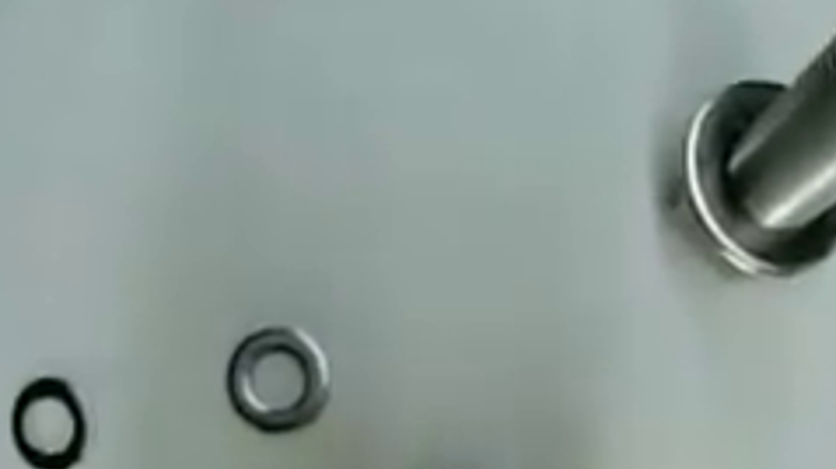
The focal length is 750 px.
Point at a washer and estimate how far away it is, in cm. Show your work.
Position in the image: (274, 344)
Edge pixels: (278, 327), (278, 432)
Apparent size = 432 − 327 = 105 px
Real size ≈ 1.9 cm
Distance from the camera = focal length × real size ÷ apparent size = 750 × 1.9 ÷ 105 = 13.6 cm
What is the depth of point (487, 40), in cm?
15.2
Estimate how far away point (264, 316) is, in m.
0.135
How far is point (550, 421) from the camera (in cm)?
12.8
